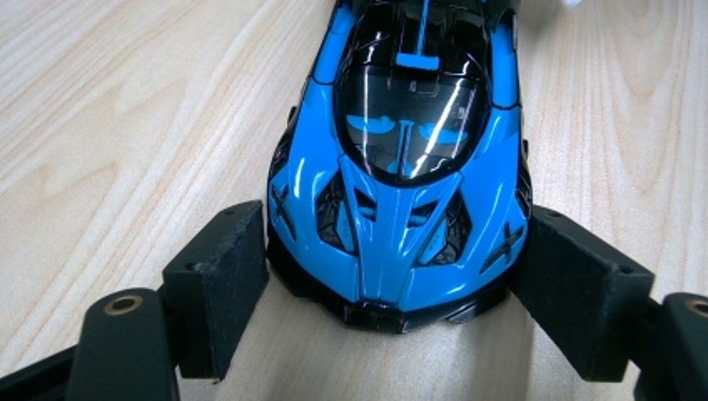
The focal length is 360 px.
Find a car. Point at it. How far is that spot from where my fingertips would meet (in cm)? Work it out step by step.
Where the fingertips would meet: at (385, 224), depth ≈ 11.4 cm
Car: at (399, 196), depth ≈ 8.1 cm
Ahead = object depth − fingertip depth = 8.1 − 11.4 = -3.3 cm
Right of the fingertips ≈ 0.1 cm
Down from the fingertips ≈ -0.8 cm
Straight-line distance = √(ahead² + right² + down²) = √((-3.3)² + 0.1² + (-0.8)²) = 3.4 cm
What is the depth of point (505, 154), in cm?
8.5
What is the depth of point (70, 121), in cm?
13.2
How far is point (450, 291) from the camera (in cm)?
7.6
